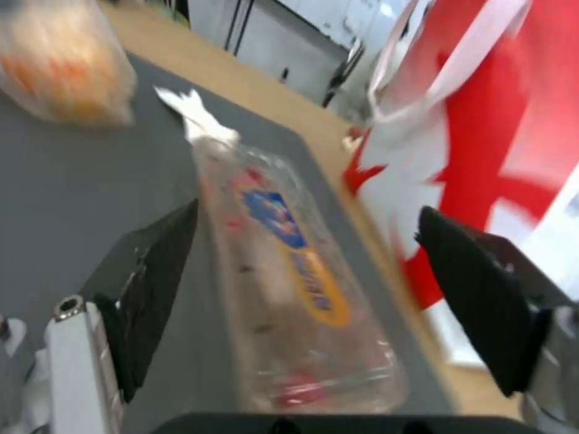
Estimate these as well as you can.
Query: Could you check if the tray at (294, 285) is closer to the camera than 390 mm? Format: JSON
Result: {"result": true}
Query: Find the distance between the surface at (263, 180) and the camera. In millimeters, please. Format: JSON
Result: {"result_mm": 323}
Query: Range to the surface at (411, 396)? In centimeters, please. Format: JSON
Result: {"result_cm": 23.3}
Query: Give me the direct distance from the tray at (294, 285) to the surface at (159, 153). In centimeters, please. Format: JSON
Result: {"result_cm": 15.3}
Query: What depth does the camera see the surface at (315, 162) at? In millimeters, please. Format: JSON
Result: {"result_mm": 487}
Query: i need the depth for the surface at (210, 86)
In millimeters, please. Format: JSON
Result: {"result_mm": 453}
